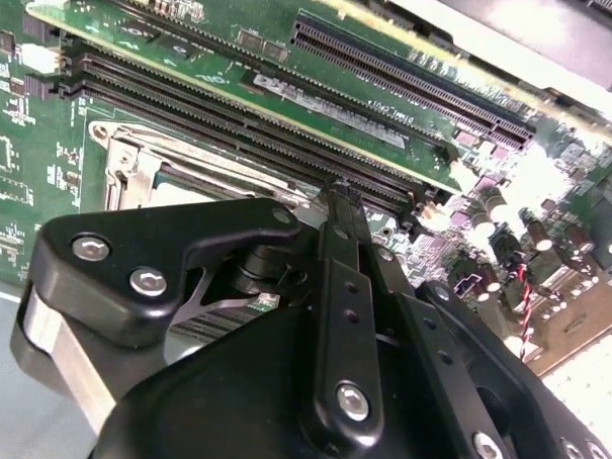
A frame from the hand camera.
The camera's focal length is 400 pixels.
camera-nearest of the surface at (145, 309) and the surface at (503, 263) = the surface at (145, 309)
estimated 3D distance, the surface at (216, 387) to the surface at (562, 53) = 8.0 cm
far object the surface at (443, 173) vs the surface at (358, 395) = the surface at (443, 173)
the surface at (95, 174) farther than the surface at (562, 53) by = 10.6 cm
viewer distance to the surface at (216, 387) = 6.4 cm
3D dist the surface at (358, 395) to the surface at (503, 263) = 12.7 cm
